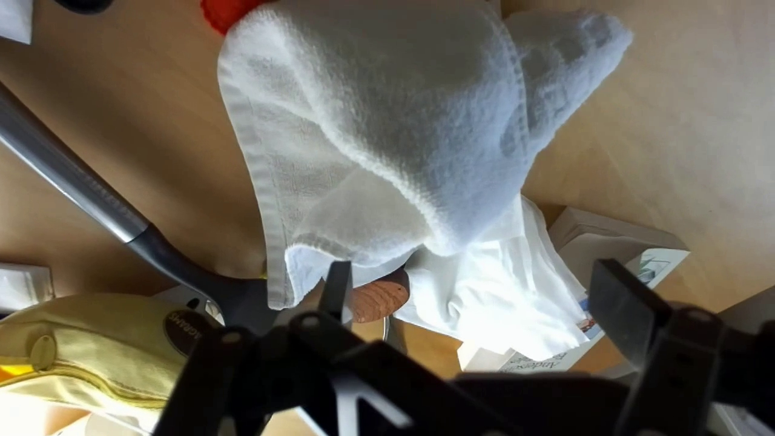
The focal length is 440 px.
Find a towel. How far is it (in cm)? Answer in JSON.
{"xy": [402, 99], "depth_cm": 17.1}
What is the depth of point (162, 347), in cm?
28.9
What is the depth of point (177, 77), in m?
0.250
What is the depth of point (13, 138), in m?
0.227
